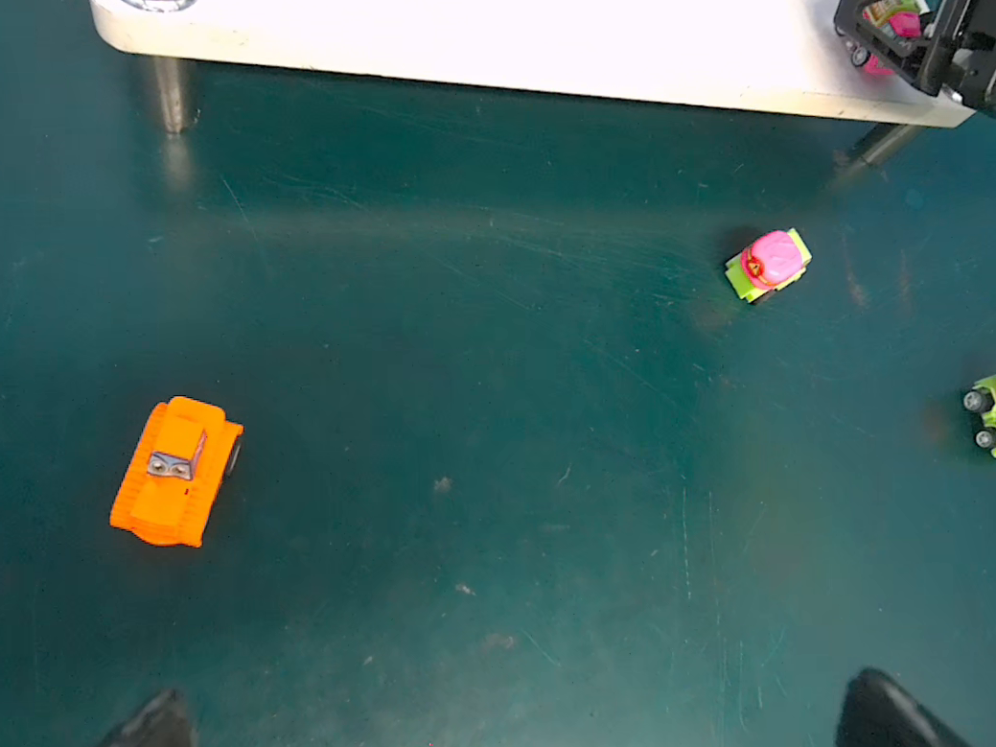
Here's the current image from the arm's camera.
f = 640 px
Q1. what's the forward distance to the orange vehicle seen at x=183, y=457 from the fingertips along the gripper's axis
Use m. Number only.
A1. 0.107

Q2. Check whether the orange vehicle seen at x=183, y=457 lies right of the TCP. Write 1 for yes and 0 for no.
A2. 0

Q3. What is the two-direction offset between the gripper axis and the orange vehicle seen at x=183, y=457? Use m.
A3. left: 0.102, then down: 0.036

